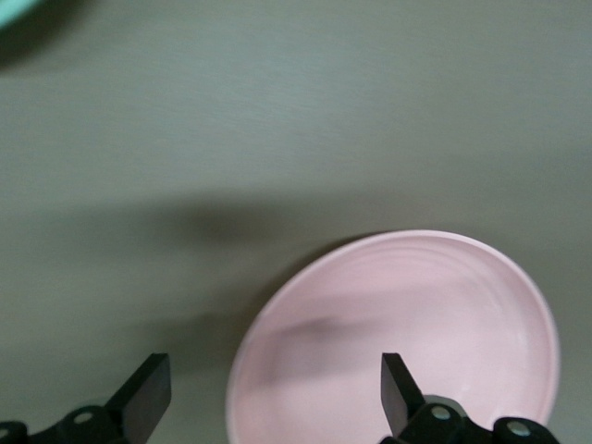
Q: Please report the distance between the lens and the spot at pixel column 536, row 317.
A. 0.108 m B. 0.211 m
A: B
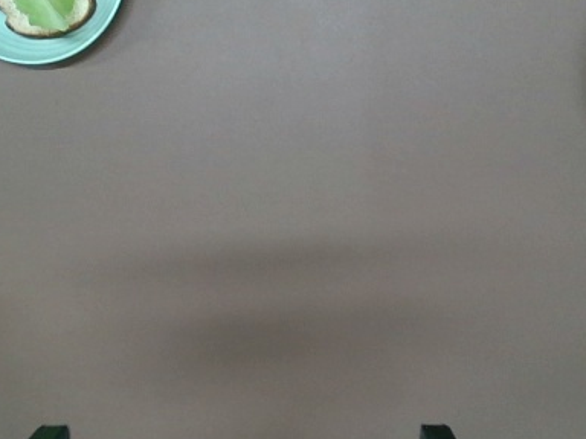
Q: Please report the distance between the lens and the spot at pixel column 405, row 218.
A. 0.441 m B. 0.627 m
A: B
